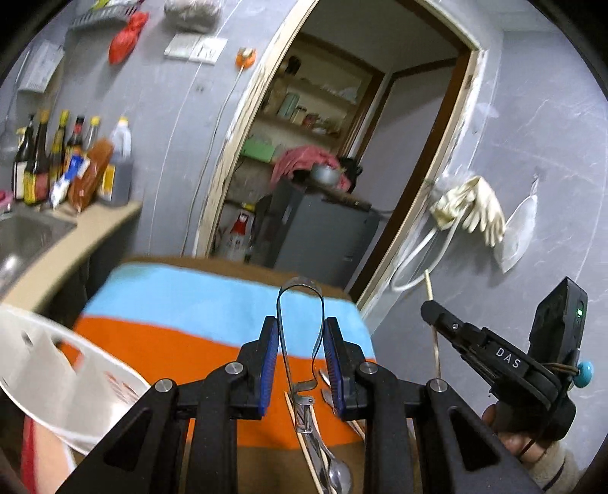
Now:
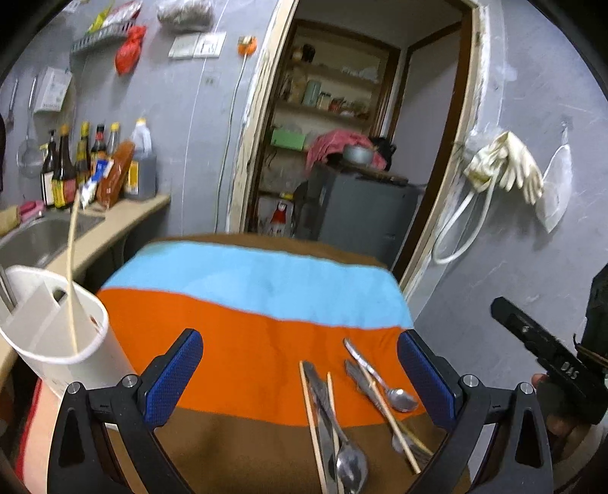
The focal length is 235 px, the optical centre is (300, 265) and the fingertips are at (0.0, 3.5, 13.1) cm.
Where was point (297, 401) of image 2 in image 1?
[287, 427]
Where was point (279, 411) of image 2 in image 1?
[274, 437]
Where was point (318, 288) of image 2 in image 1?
[292, 320]
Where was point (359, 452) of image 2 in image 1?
[343, 465]
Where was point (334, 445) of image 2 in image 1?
[324, 461]
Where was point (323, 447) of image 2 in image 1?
[315, 464]
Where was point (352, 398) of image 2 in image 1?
[331, 421]
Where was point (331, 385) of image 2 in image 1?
[313, 411]
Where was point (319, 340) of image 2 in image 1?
[298, 371]
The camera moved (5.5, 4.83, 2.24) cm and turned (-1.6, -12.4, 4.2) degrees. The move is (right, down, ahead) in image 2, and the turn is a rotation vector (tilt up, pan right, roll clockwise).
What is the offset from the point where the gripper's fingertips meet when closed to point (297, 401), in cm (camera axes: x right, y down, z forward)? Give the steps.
Match in image 1: (287, 427)
Lens distortion: noticeable, but triangulation still works here
Corrected for the turn = (287, 427) rotated by (1.6, 12.4, -4.2) degrees = (350, 419)
Disparity in x = 350 - 297 = 53 px
Pixels from centre = 350 - 300 = 50 px
Depth = (focal length * move right - pixels from centre * move ahead) / disparity = (235 * 5.5 - 50 * 2.24) / 53 = (1292.5 - 112) / 53 = 1180.5 / 53 = 22.3 cm
Right of the camera: about -0.3 cm
Down from the camera: about 14.8 cm
From the fingertips = (right, down, depth) - fingertips = (-0.3, 14.8, 22.3) - (0.0, 3.5, 13.1) = (-0.3, 11.3, 9.2) cm
Between the fingers? no
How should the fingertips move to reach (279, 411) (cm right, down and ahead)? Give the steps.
Match in image 1: (274, 437)
Lens distortion: noticeable, but triangulation still works here
Corrected for the turn = (274, 437) rotated by (1.6, 12.4, -4.2) degrees = (337, 428)
Disparity in x = 337 - 279 = 58 px
Pixels from centre = 337 - 300 = 37 px
Depth = (focal length * move right - pixels from centre * move ahead) / disparity = (235 * 5.5 - 37 * 2.24) / 58 = (1292.5 - 82.88) / 58 = 1209.62 / 58 = 20.9 cm
Right of the camera: about -2.2 cm
Down from the camera: about 15.3 cm
From the fingertips = (right, down, depth) - fingertips = (-2.2, 15.3, 20.9) - (0.0, 3.5, 13.1) = (-2.2, 11.8, 7.8) cm
Between the fingers? no
